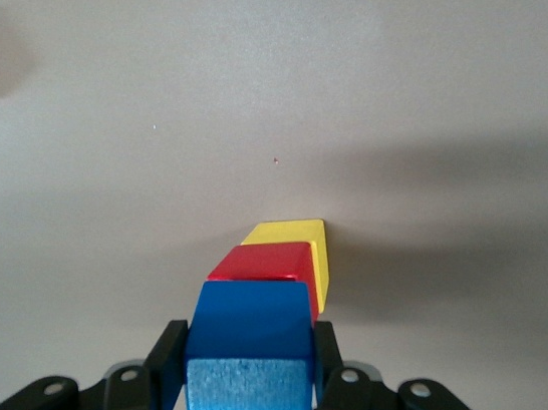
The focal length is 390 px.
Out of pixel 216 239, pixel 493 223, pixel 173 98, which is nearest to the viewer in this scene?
pixel 493 223

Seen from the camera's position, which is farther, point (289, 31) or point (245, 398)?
point (289, 31)

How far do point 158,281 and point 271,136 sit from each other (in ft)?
0.51

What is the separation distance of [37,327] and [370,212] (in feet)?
1.08

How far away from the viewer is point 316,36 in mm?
250

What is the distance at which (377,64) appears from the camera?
247mm

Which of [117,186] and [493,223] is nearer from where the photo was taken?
[493,223]

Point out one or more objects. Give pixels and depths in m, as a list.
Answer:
- blue block (252,346): 0.142 m
- red block (268,265): 0.197 m
- yellow cube (293,236): 0.251 m

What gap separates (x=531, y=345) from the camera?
272 millimetres

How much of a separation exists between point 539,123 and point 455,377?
0.629ft

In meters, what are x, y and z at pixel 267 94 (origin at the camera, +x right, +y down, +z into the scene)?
(-0.004, -0.076, 0.267)

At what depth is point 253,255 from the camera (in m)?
0.22

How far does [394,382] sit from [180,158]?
0.791 ft

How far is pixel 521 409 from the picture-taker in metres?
0.29

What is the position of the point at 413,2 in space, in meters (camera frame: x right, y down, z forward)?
(0.085, -0.124, 0.233)

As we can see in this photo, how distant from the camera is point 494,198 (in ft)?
0.83

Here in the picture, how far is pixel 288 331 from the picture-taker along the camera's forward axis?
148mm

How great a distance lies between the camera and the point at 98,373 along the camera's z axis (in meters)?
0.37
